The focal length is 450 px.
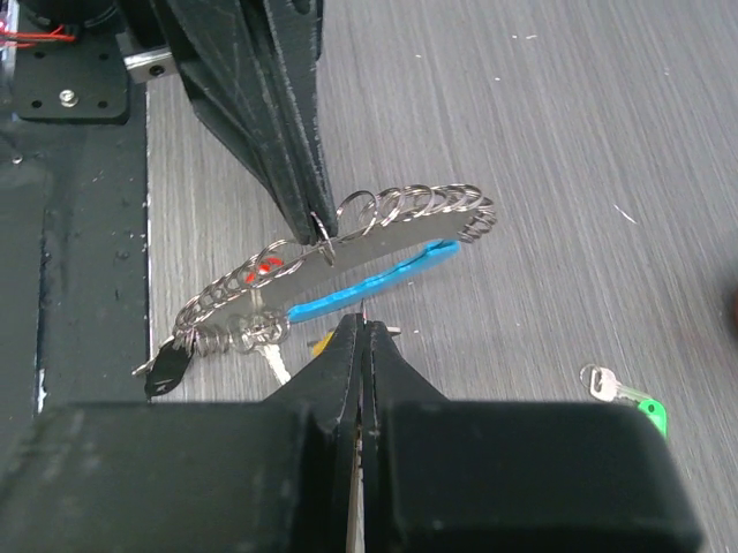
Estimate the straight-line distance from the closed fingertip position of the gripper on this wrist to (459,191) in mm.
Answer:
79

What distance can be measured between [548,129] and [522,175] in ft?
0.186

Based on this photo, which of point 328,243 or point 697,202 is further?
point 697,202

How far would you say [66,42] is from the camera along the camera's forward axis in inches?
12.49

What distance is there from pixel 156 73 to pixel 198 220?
0.447 ft

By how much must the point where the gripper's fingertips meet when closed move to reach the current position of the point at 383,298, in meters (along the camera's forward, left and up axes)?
(0.166, -0.012, 0.002)

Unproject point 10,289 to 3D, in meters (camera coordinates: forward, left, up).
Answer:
(0.269, 0.217, -0.008)

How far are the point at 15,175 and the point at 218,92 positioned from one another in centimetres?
21.7

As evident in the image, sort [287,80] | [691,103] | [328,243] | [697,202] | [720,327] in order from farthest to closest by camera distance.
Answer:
[691,103] → [697,202] → [720,327] → [328,243] → [287,80]

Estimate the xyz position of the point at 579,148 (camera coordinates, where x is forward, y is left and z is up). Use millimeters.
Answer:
(390, -181, 111)

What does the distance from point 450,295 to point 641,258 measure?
6.84 inches

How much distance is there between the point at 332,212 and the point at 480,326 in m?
0.191

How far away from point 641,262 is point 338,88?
0.933 feet

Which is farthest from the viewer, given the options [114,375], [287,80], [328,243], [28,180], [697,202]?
[697,202]

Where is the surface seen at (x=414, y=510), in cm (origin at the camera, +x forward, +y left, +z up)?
(3.0, -0.3, -1.6)

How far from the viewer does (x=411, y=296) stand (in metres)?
0.320

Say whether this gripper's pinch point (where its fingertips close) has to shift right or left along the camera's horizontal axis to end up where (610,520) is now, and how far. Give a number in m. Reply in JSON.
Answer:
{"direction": "right", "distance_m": 0.019}

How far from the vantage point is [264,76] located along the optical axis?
0.141m

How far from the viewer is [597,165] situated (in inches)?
15.30

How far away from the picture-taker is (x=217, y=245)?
30.3 centimetres

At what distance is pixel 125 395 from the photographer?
0.874 feet

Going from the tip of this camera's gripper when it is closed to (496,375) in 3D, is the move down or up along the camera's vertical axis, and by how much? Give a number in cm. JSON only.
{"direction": "down", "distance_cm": 5.1}

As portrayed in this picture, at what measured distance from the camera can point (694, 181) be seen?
0.405 meters

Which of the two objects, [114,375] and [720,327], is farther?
[720,327]

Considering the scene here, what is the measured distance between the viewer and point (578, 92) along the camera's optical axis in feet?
1.341

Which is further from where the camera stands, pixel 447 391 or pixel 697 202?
pixel 697 202

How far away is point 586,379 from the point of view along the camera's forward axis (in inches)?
12.90
